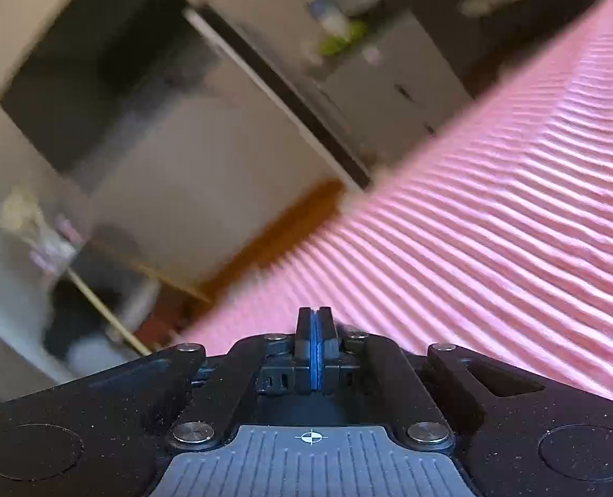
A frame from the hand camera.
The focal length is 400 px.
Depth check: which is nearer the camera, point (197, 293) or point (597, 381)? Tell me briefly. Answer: Comparing how far point (197, 293) and point (597, 381) are from the camera, the nearer is point (597, 381).
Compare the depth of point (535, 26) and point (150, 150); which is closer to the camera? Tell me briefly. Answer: Of the two, point (535, 26) and point (150, 150), the one nearest the camera is point (535, 26).
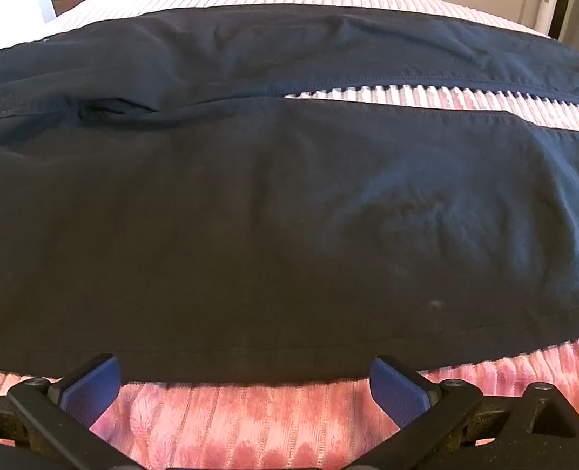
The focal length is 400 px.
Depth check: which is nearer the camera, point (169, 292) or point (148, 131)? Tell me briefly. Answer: Comparing how far point (169, 292) and point (148, 131) are from the camera, the nearer is point (169, 292).
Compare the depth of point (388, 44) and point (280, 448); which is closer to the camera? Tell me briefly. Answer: Of the two, point (388, 44) and point (280, 448), the one nearest the camera is point (280, 448).
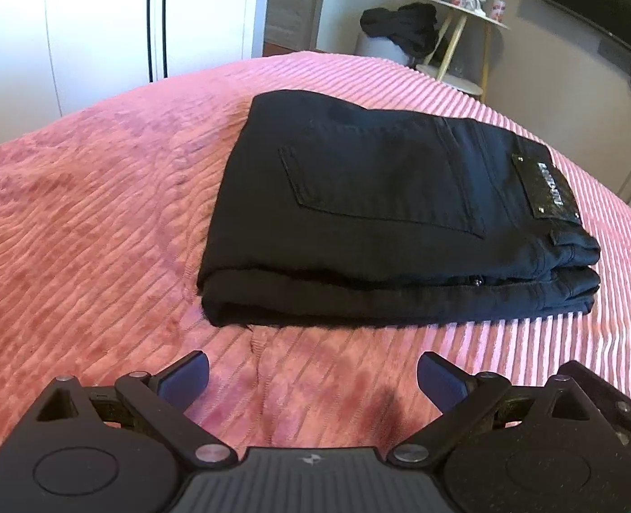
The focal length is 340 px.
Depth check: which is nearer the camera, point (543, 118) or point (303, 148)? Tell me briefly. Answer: Comparing how far point (543, 118) and point (303, 148) are from the camera, the nearer is point (303, 148).
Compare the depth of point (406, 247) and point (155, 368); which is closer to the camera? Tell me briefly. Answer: Of the two, point (406, 247) and point (155, 368), the one nearest the camera is point (155, 368).
